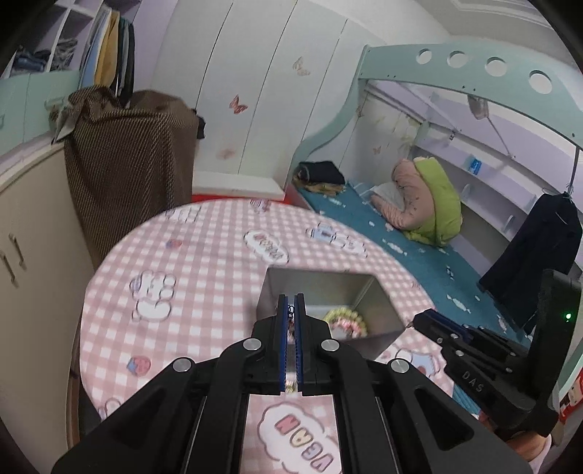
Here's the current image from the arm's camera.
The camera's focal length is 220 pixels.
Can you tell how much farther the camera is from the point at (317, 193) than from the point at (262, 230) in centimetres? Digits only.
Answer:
111
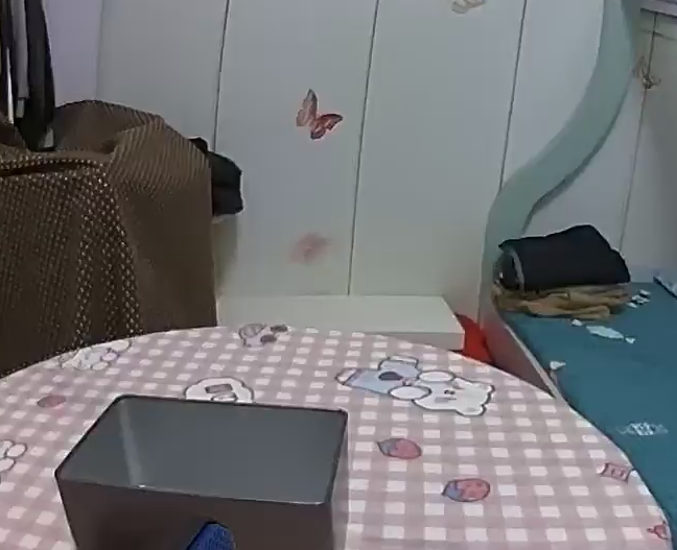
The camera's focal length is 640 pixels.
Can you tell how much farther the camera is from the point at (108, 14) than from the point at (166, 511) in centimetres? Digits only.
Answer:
133
